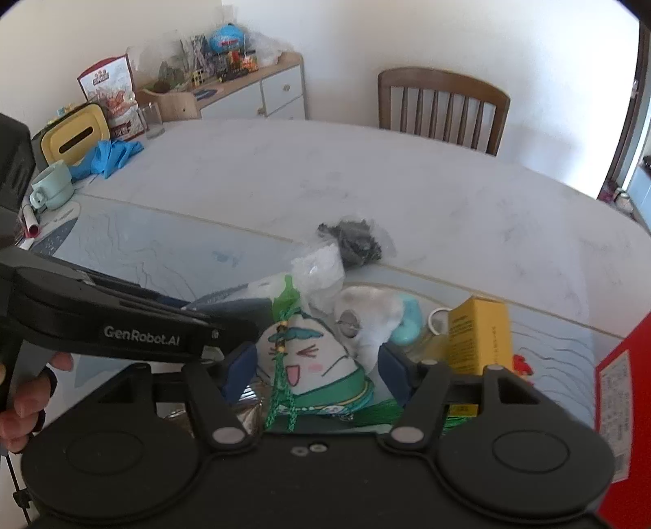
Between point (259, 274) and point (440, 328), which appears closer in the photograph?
point (440, 328)

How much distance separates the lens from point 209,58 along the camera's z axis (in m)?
0.839

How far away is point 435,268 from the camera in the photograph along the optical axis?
25.9cm

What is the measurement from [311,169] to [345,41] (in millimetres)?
856

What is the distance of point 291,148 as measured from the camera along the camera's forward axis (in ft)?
1.425

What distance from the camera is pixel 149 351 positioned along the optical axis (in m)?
0.107

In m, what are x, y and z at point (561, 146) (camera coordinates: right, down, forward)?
(0.896, -0.488, 0.773)

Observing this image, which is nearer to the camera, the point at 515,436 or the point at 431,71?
the point at 515,436

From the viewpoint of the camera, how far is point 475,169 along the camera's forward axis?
14.64 inches

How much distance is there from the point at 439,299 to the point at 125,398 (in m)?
0.229

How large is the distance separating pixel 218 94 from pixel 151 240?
1.907 ft

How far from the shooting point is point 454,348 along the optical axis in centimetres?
18.0

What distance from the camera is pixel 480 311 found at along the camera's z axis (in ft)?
0.548

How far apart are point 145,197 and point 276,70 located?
2.496ft

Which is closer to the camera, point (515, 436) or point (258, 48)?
point (515, 436)

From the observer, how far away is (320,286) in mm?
227

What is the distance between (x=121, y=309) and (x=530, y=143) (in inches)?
48.81

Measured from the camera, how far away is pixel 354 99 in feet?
3.364

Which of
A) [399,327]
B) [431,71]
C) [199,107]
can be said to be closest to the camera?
[399,327]

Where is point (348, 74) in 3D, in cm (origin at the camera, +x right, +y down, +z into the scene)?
(11.2, -76.7, 95.1)

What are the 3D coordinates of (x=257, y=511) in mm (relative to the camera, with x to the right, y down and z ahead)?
(-10, 37, 37)

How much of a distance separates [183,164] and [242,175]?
139mm

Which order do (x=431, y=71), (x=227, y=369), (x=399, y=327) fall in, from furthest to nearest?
(x=431, y=71)
(x=399, y=327)
(x=227, y=369)
